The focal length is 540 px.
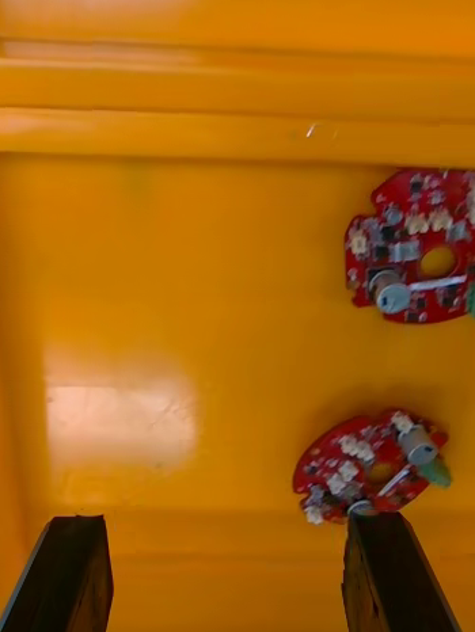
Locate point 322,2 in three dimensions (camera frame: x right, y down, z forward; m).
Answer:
(0.035, -0.131, 0.213)

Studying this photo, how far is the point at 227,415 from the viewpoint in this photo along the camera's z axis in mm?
307

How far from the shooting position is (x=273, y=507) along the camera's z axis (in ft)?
1.114

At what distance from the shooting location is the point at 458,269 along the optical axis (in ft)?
0.866

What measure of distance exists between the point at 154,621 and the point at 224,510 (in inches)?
2.98

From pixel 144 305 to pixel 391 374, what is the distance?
14.0cm

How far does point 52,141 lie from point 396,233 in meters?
0.157

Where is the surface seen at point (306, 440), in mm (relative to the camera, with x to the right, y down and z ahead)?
(40, 72, 316)

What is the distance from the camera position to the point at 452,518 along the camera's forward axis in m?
0.349

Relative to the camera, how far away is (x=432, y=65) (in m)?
0.204

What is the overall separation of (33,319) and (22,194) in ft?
0.217

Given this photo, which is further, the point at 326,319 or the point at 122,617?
the point at 122,617

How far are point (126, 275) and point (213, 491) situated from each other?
5.87 inches

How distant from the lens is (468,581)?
0.354 metres

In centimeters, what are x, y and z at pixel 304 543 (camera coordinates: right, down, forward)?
(4.3, 14.6, 35.4)

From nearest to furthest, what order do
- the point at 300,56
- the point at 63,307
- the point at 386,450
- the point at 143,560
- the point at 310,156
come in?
the point at 310,156 → the point at 300,56 → the point at 63,307 → the point at 386,450 → the point at 143,560

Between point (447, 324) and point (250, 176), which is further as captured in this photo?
point (447, 324)

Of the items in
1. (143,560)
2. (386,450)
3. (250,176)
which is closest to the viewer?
(250,176)

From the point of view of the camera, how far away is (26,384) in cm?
29.4

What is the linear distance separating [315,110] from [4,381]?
0.221 metres

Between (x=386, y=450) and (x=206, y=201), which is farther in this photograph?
(x=386, y=450)

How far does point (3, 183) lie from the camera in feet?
0.799

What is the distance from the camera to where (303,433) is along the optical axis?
314mm
